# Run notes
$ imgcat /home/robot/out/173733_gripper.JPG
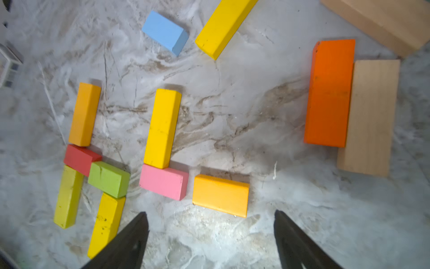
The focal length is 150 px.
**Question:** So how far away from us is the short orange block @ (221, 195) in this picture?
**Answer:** about 159 mm

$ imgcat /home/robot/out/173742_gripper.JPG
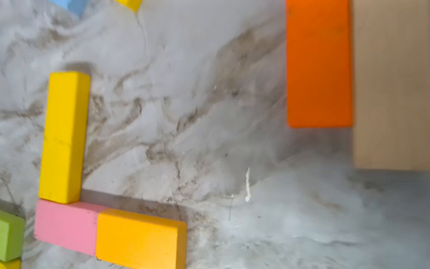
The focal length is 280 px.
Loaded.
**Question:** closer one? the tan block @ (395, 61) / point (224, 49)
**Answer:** the tan block @ (395, 61)

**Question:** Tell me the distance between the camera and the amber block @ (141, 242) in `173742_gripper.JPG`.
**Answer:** about 172 mm

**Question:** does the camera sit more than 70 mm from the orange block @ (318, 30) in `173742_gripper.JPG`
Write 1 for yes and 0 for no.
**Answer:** 1

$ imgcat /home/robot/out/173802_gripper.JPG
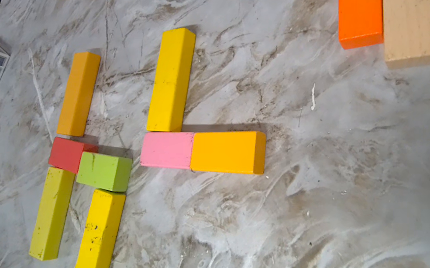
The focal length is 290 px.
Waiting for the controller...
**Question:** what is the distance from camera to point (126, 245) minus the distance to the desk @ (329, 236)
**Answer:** about 122 mm

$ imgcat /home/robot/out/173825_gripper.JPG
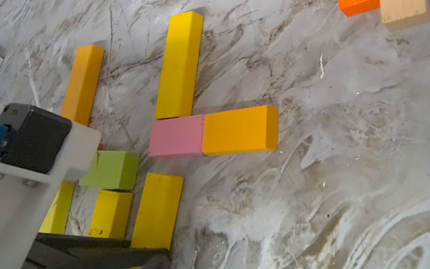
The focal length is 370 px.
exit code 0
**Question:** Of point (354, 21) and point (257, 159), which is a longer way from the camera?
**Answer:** point (257, 159)

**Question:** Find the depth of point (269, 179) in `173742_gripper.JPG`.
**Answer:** about 166 mm

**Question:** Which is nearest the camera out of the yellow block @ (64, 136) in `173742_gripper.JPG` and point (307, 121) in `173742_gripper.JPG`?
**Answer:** point (307, 121) in `173742_gripper.JPG`

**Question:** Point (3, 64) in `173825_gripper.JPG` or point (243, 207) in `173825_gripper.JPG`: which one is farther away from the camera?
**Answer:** point (3, 64) in `173825_gripper.JPG`

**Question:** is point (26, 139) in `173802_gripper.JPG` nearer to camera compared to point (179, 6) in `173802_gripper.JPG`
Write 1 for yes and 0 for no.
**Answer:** 0

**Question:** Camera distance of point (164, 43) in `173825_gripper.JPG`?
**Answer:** about 379 mm

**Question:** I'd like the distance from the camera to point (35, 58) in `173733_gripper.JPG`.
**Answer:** about 303 mm

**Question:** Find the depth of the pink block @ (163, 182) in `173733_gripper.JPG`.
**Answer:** about 180 mm

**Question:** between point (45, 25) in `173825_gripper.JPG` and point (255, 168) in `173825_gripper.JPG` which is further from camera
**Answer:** point (45, 25) in `173825_gripper.JPG`

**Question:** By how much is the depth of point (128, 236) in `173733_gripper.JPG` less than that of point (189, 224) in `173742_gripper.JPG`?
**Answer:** 105 mm

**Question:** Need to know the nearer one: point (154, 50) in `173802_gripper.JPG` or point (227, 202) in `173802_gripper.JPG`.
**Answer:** point (227, 202) in `173802_gripper.JPG`

